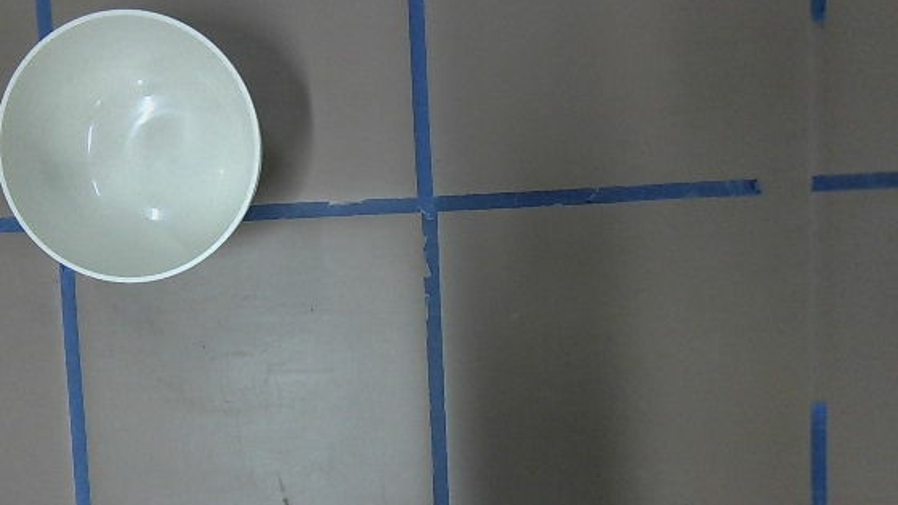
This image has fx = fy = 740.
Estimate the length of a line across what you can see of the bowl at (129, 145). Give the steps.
Real size ≈ 15.3 cm
Edges: (129, 10), (129, 282)
Apparent size = 282 - 10 = 272 px
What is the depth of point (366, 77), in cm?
46.6
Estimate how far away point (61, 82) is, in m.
0.434
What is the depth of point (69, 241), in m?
0.441
